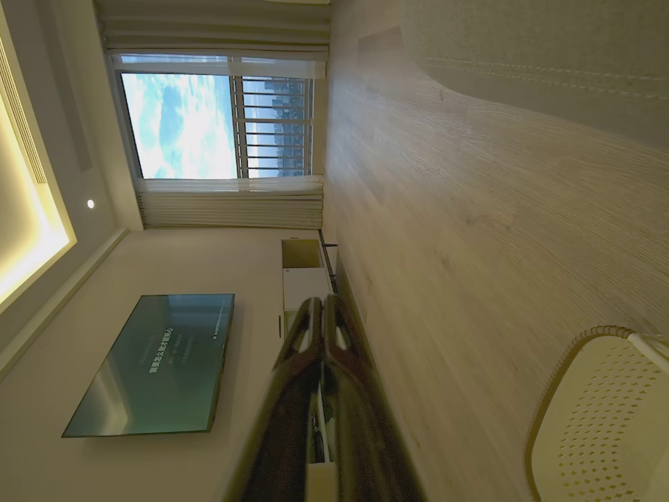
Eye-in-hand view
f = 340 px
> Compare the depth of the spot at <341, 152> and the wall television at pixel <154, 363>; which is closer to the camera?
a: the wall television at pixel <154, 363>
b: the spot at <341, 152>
a
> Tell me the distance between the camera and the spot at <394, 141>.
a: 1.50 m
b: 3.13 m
a
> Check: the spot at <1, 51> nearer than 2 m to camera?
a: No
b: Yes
a
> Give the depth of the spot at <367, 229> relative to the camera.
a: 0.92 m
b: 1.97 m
b
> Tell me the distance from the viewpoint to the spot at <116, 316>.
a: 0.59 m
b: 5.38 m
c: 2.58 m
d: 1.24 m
c
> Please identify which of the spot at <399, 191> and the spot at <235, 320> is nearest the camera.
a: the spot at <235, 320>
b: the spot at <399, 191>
b
